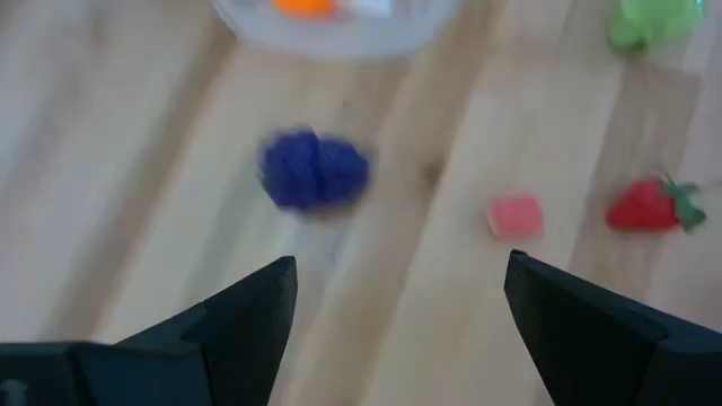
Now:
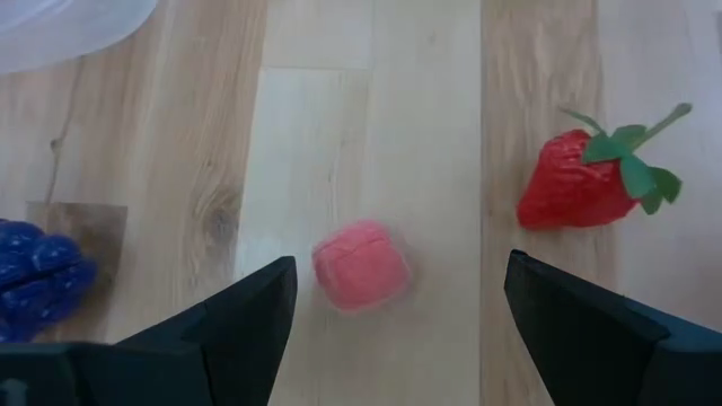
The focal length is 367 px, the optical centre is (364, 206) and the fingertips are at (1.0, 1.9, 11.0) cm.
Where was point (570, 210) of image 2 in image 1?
[638, 221]
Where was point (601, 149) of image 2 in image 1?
[668, 191]
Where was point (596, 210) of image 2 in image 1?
[654, 223]
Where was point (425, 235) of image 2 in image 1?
[549, 212]
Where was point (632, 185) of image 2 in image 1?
[679, 212]
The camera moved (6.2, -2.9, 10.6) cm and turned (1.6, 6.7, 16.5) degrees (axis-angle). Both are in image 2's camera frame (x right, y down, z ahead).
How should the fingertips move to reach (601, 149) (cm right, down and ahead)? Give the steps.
Same point in image 1: (668, 191)
Lens distortion: small, but the parallax is too slight for a reliable depth
Depth by eye ≈ 10.3 cm
Right of the camera = (x − centre x) × depth / focal length = (601 − 364) × 10.3 / 367 = 6.7 cm
Down from the camera = (y − centre y) × depth / focal length = (149 − 206) × 10.3 / 367 = -1.6 cm
Offset = (right, down, depth) − fingertips = (6.7, -1.6, 10.3) − (1.0, 1.9, 11.0) = (5.7, -3.5, -0.7) cm
If I closed now, would that point be between the fingertips? no
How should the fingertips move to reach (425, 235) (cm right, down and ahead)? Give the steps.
Same point in image 1: (549, 212)
Lens distortion: small
Without the rotation = (549, 212) rotated by (-1.6, -6.7, -16.5) degrees = (494, 177)
Shift in x = 494 − 425 = 69 px
Pixels from centre = 494 − 364 = 130 px
Depth = (focal length × move right − pixels from centre × move ahead) / shift = (367 × 6.2 − 130 × 10.6) / 69 = (2275.4 − 1378) / 69 = 897.4 / 69 = 13.0 cm
Right of the camera = (x − centre x) × depth / focal length = (425 − 364) × 13.0 / 367 = 2.2 cm
Down from the camera = (y − centre y) × depth / focal length = (235 − 206) × 13.0 / 367 = 1.0 cm
Offset = (right, down, depth) − fingertips = (2.2, 1.0, 13.0) − (1.0, 1.9, 11.0) = (1.2, -0.9, 2.0) cm
If I closed now, would that point be between the fingertips? no
